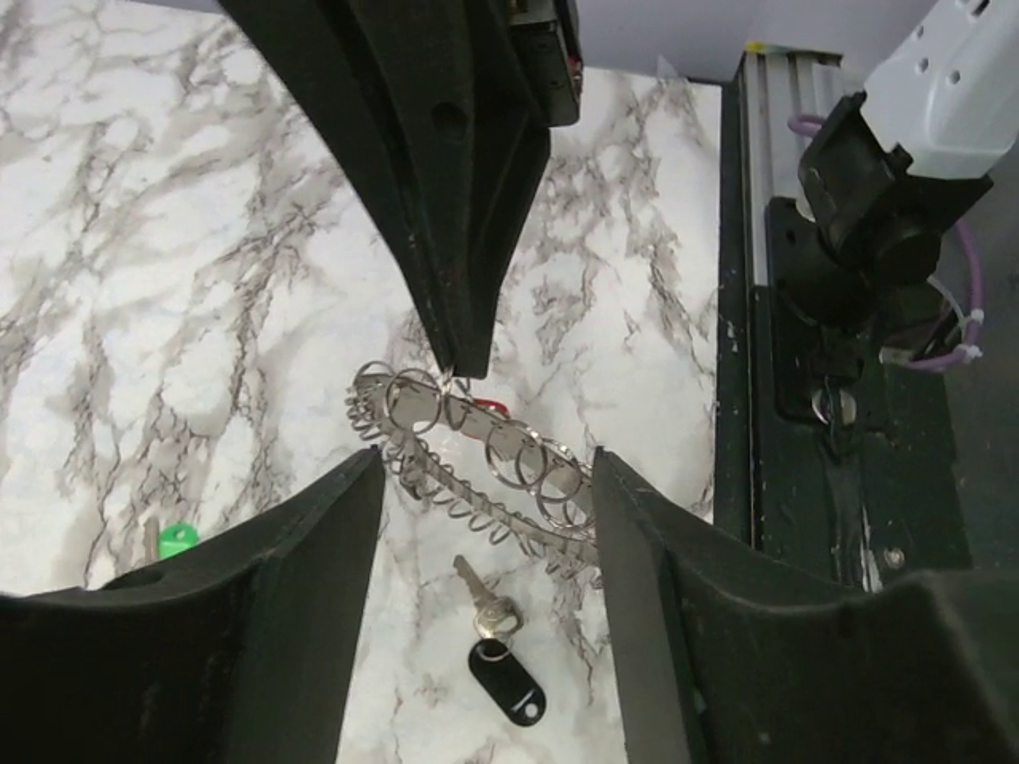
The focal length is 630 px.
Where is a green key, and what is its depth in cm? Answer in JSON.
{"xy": [179, 534], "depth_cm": 35.1}
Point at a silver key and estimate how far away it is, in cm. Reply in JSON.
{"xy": [497, 619], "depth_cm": 33.5}
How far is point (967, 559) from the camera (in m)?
0.36
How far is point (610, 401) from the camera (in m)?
0.41
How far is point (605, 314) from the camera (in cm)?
44.1
